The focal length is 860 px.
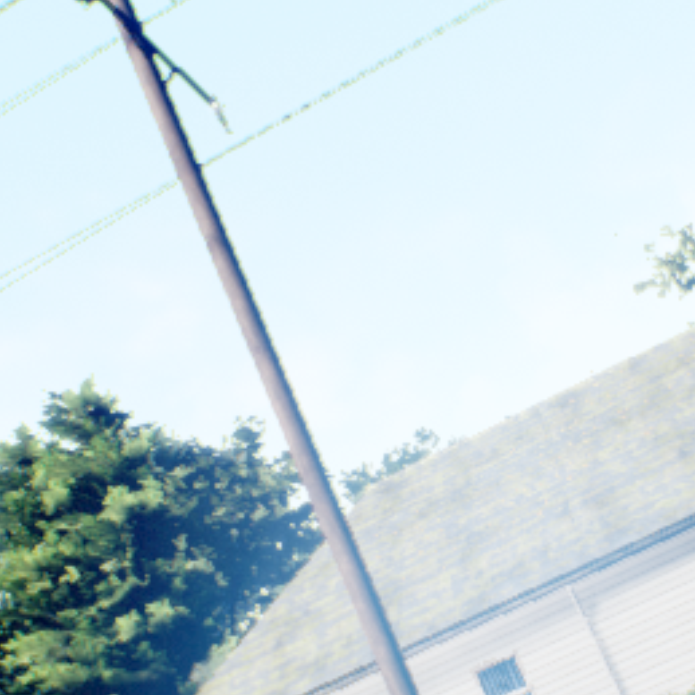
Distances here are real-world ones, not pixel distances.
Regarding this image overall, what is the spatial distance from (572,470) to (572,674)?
15.4 feet

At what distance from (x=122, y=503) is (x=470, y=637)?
3311 centimetres

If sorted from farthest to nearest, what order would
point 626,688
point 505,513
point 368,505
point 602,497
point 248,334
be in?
point 368,505 → point 505,513 → point 602,497 → point 626,688 → point 248,334

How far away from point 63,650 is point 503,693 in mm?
37238

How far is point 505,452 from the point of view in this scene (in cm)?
2059

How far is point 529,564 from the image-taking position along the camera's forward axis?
16.3m

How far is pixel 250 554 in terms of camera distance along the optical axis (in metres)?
50.7

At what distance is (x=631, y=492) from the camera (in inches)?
646

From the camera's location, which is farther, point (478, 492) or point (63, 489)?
point (63, 489)

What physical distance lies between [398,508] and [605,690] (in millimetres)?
7550

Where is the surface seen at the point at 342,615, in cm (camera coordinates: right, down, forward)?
(-7, 593, 1846)

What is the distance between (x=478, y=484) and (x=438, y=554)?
2.33 meters

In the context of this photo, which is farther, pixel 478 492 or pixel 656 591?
pixel 478 492

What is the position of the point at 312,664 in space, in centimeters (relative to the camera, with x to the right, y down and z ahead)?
(-68, 664, 1754)

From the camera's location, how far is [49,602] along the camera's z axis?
4688 centimetres

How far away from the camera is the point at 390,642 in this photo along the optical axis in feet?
21.4

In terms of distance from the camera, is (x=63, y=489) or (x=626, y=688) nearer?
(x=626, y=688)

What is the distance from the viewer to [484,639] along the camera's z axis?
52.5 ft

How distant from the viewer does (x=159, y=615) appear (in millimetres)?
43774

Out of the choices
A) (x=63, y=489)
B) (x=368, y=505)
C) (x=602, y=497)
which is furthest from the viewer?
(x=63, y=489)

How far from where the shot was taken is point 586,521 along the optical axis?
1642 cm

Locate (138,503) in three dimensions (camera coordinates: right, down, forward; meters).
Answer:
(-10.48, 8.48, 46.94)

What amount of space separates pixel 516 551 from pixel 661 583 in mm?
3105
